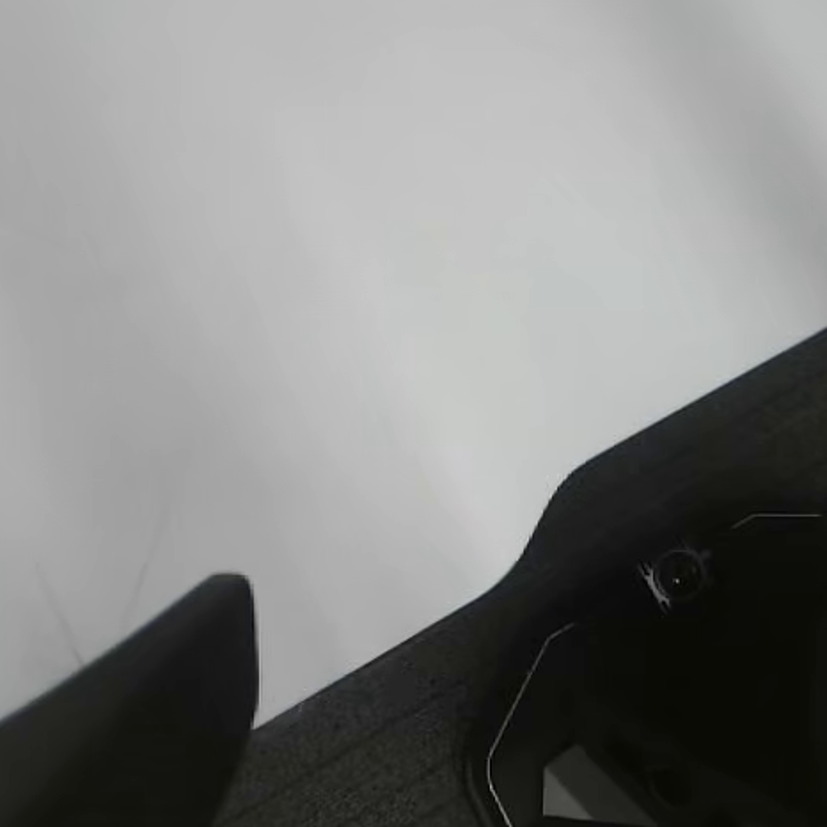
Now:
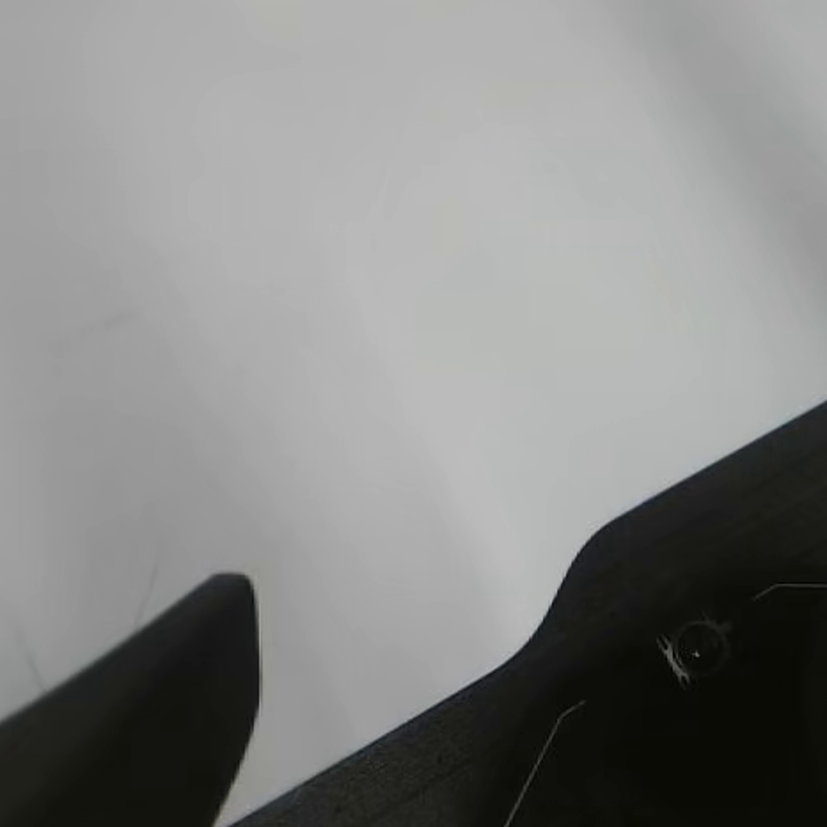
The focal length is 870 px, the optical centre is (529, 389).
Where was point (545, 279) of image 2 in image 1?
[526, 233]
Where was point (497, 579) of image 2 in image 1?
[481, 517]
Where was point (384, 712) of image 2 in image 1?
[378, 637]
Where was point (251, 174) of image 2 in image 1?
[240, 131]
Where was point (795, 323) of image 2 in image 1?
[764, 275]
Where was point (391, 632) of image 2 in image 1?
[383, 566]
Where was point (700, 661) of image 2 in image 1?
[680, 586]
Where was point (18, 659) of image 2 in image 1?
[40, 592]
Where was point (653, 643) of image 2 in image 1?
[636, 569]
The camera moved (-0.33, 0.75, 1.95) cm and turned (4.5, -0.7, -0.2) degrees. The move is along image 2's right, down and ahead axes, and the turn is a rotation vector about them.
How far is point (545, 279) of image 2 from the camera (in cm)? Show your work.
Same point in image 1: (526, 233)
Lens distortion: small
Without the rotation = (526, 233) rotated by (-4.5, 0.7, 0.2) degrees = (537, 303)
Parallax in y = 303 - 279 = 24 px
Pixels from centre = 303 - 389 = -86 px
Depth = (focal length × move down - pixels from centre × move ahead) / parallax = (870 × 0.75 - (-86) × 1.95) / 24 = (652.5 - (-167.7)) / 24 = 820.2 / 24 = 34.2 cm
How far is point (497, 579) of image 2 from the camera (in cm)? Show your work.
Same point in image 1: (481, 517)
Lens distortion: small
Without the rotation = (481, 517) rotated by (-4.5, 0.7, 0.2) degrees = (490, 588)
Parallax in y = 588 - 579 = 9 px, too small to triangulate
Depth by eye ≈ 29.7 cm
